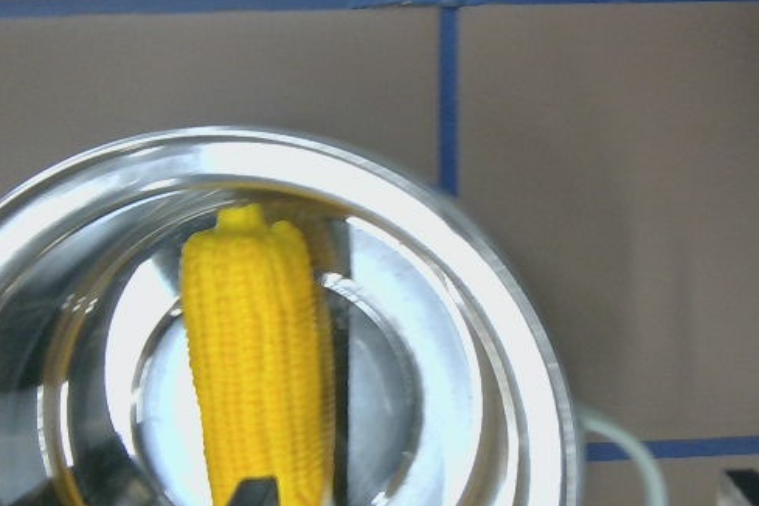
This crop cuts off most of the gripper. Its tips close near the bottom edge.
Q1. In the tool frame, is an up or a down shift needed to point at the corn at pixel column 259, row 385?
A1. down

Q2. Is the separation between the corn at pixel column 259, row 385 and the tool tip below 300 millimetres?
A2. yes

